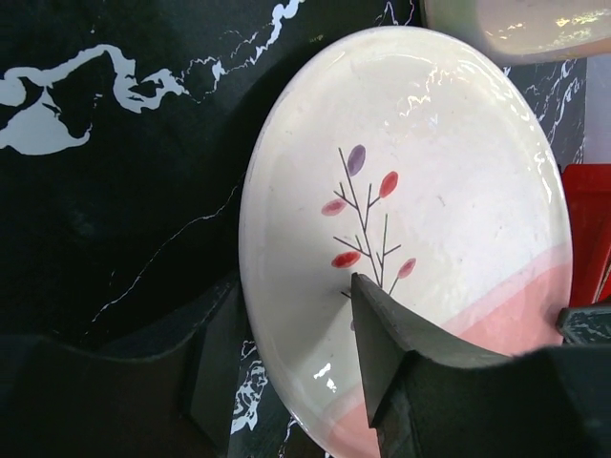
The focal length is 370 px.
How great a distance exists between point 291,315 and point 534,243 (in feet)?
0.526

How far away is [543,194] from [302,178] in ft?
0.526

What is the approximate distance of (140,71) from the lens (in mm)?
114

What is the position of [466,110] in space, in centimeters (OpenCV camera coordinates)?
(8.2, -6.3, 18.9)

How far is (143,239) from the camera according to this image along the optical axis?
12.4 cm

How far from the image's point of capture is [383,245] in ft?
0.557

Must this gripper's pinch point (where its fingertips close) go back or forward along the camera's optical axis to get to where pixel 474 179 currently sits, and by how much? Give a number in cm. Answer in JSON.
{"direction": "forward", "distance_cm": 4.9}

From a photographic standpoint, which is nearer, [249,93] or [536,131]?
[249,93]

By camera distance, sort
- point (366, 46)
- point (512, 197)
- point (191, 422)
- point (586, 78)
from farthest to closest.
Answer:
point (586, 78) > point (512, 197) > point (366, 46) > point (191, 422)

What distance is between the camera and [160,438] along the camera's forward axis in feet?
0.214

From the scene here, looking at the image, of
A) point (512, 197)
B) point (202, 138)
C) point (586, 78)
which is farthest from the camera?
point (586, 78)

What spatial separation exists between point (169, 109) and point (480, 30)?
16.4 cm

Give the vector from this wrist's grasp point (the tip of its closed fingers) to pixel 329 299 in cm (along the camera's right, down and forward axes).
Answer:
(1.1, 0.9, 0.6)

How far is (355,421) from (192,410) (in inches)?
4.09

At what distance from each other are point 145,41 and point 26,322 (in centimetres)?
9.0

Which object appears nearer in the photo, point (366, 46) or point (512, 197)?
point (366, 46)

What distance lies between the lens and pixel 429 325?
91mm

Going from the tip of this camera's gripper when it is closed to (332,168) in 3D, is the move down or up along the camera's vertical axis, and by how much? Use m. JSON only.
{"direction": "up", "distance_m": 0.046}

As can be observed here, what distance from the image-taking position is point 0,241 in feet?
0.321

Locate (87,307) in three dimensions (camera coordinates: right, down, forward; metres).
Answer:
(-0.069, 0.024, 0.116)

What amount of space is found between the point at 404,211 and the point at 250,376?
104 millimetres

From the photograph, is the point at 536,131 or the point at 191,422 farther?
the point at 536,131

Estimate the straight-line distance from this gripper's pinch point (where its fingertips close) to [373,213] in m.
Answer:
0.046

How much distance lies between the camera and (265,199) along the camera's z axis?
0.138 m

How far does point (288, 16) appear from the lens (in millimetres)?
149

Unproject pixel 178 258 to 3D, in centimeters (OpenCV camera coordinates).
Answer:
(-4.7, 0.9, 13.4)

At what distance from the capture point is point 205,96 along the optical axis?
0.131 m
